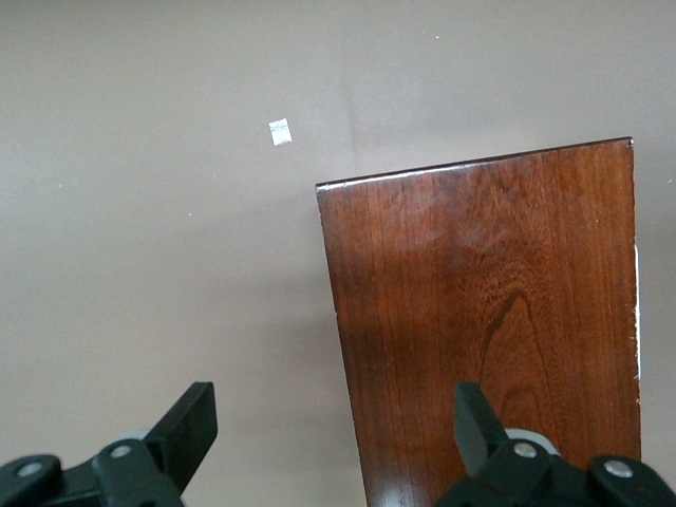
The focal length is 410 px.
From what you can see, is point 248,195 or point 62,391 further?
point 62,391

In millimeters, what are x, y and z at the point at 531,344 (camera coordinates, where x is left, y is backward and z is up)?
(-164, -351, -75)

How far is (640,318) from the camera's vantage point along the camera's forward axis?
0.561 metres

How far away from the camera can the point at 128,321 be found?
1.952ft

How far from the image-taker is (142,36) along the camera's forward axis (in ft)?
1.725

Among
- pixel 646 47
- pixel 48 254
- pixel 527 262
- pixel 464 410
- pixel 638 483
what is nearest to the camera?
pixel 638 483

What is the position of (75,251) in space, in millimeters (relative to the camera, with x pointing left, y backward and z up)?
(380, -580, 9)

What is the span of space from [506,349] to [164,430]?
0.305 metres

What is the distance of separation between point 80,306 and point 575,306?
63.2 cm

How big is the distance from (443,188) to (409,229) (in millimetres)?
42

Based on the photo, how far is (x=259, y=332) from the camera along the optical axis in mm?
588

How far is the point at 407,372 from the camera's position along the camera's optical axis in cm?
35.8

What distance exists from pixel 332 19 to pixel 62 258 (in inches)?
19.56

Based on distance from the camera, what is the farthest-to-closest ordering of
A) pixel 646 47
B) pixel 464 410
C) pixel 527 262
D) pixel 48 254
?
1. pixel 48 254
2. pixel 646 47
3. pixel 527 262
4. pixel 464 410

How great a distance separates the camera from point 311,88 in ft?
1.733

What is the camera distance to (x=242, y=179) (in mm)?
552

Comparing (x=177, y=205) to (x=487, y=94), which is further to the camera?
(x=177, y=205)

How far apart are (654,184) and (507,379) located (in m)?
0.374

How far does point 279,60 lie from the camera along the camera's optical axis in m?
0.524

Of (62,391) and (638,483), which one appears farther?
(62,391)

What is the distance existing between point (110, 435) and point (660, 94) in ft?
2.972

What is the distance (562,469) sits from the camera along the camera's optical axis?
103mm

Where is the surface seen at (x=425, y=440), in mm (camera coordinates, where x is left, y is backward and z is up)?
(-76, -371, -167)
